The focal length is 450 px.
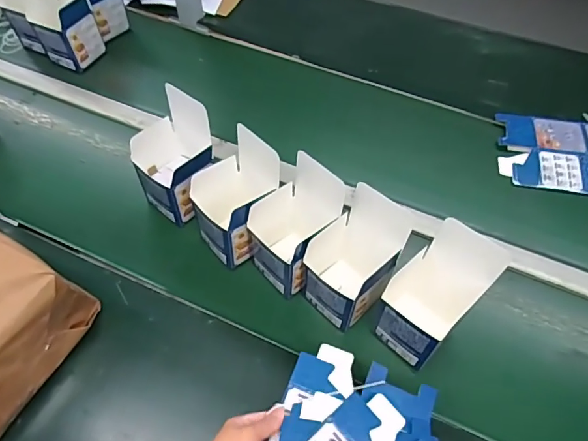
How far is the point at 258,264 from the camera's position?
63.3 cm

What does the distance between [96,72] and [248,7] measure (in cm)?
34.8

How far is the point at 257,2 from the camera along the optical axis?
972mm

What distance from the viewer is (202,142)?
0.610 meters

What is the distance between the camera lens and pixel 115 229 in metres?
0.678

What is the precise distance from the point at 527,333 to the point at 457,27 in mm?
627

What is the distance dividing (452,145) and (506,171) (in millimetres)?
98

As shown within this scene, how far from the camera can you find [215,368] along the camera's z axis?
56.9 centimetres

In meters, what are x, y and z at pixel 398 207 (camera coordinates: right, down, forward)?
(0.123, -0.015, 0.528)

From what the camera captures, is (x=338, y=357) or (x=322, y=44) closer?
(x=338, y=357)

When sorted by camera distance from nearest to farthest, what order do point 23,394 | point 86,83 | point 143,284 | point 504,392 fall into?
1. point 23,394
2. point 504,392
3. point 143,284
4. point 86,83

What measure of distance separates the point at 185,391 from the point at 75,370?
5.55 inches

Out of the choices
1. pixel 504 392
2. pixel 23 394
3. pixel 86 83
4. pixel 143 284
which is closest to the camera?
pixel 23 394

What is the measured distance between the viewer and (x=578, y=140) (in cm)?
76.7

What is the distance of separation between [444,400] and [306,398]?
190 mm

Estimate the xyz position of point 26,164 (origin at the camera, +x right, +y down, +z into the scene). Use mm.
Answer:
(-446, -93, 746)

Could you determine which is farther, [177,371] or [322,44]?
[322,44]

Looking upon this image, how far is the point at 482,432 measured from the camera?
0.545 metres

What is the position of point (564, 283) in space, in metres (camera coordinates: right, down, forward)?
(0.386, 0.090, 0.638)

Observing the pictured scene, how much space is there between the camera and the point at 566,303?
632mm

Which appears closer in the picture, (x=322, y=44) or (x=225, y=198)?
(x=225, y=198)

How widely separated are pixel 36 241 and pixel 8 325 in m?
0.196

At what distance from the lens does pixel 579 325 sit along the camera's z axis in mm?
612
